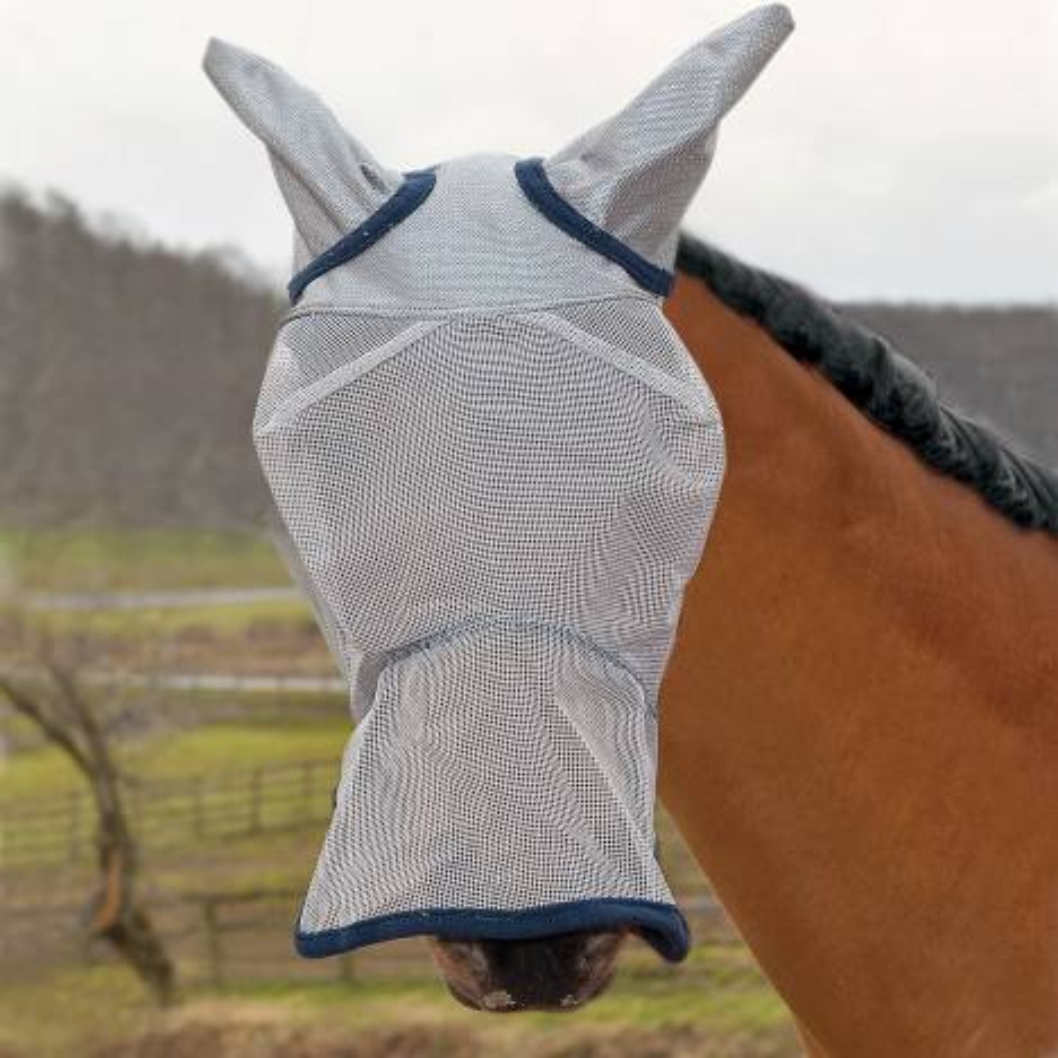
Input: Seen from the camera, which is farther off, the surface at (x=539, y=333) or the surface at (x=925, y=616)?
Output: The surface at (x=925, y=616)
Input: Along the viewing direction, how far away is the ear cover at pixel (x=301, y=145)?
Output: Around 1.45 m
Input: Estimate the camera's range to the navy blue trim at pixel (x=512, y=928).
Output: Around 1.31 m
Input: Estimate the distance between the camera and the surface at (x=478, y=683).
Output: Around 1.34 m
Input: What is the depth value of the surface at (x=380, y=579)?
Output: Around 1.37 m
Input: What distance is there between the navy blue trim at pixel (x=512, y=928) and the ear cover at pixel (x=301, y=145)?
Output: Around 0.51 m
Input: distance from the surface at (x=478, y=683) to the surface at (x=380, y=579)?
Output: Around 0.09 m
